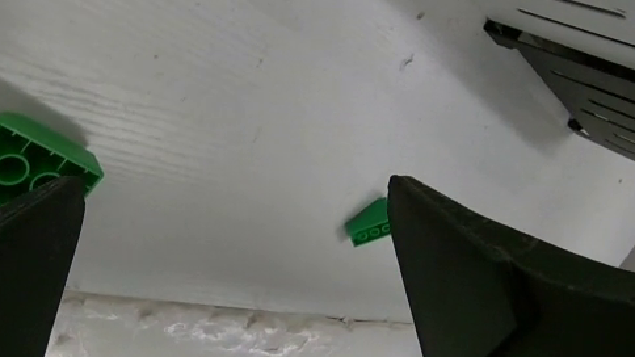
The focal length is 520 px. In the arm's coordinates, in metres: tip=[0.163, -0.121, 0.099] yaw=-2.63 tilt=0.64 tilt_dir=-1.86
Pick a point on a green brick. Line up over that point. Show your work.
Green brick: pixel (19, 155)
Where the gripper would land: (136, 85)
Error right in the image ≈ -0.052 m
Error up in the image ≈ -0.010 m
Image right, in the arm's axes = (cos(yaw), sin(yaw)) = (cos(-2.63), sin(-2.63)) = (-0.872, -0.490)
Image up, in the arm's axes = (-sin(yaw), cos(yaw)) = (0.490, -0.872)
Move = error right × image right + error up × image up = -0.052 × (-0.872, -0.490) + (-0.010) × (0.490, -0.872) = (0.040, 0.034) m
Target = tip + move = (0.163, -0.121) + (0.040, 0.034) = (0.203, -0.087) m
Length of the move = √(0.040² + 0.034²) = 0.052 m
Lined up before the move (within 0.02 m)? 0.052 ≥ 0.02, so no
